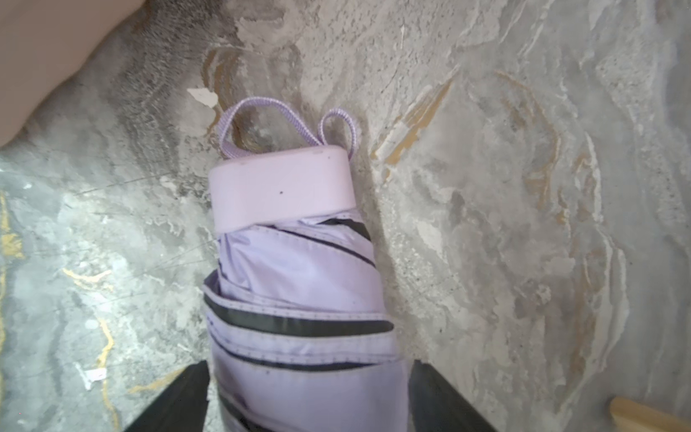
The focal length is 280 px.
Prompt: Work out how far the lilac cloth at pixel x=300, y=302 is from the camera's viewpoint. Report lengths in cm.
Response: I'd say 9.4 cm.

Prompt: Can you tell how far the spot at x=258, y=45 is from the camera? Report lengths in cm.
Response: Its depth is about 12.1 cm.

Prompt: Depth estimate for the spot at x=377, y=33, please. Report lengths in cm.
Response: The depth is 13.3 cm.

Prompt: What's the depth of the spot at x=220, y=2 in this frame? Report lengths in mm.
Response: 118 mm from the camera.

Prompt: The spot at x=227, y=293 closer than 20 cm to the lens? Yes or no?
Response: yes

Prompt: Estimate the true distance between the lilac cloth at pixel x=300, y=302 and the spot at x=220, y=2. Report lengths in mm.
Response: About 123 mm, straight-line.

